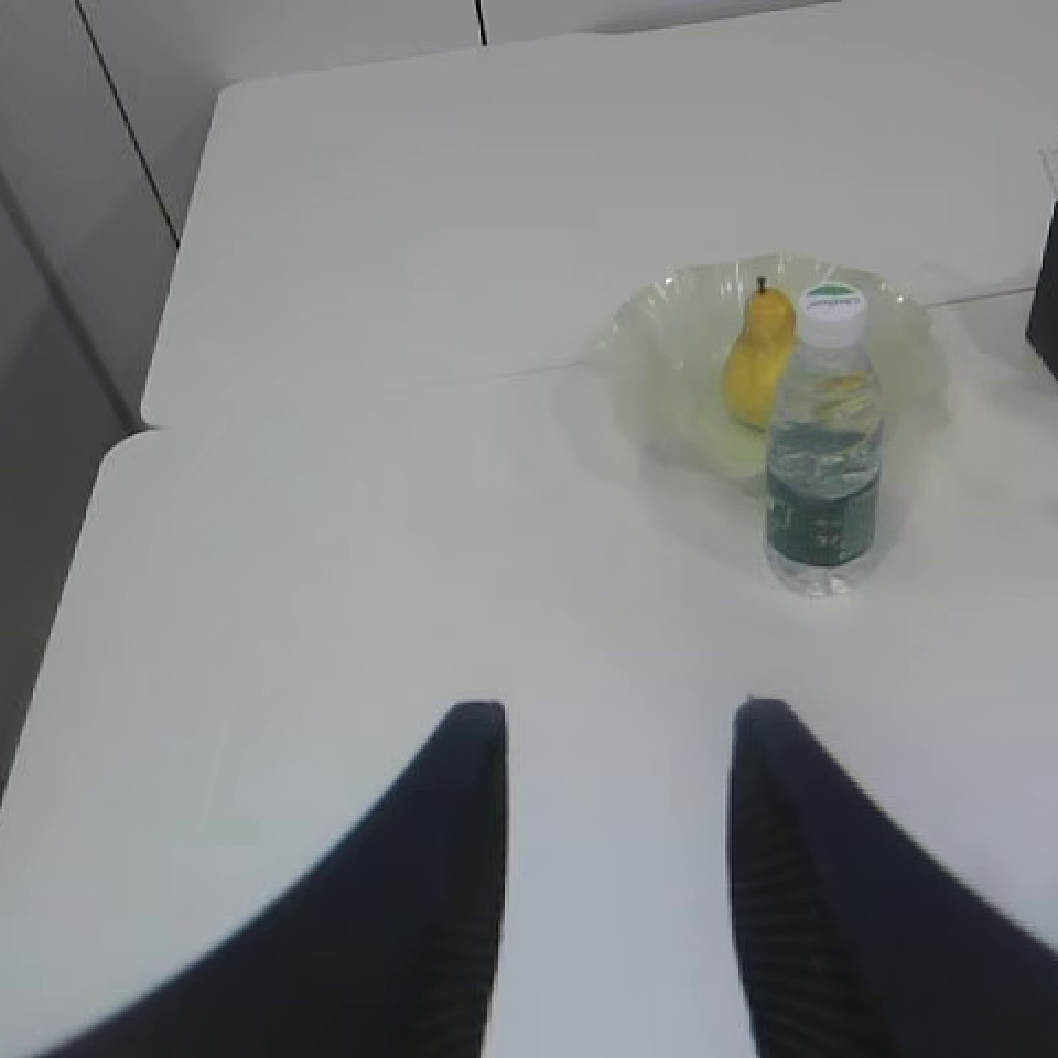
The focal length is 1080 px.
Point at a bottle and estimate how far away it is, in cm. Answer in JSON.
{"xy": [827, 419], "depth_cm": 52.5}
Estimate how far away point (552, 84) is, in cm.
112.6
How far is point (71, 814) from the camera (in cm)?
55.2
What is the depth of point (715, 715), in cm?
55.4
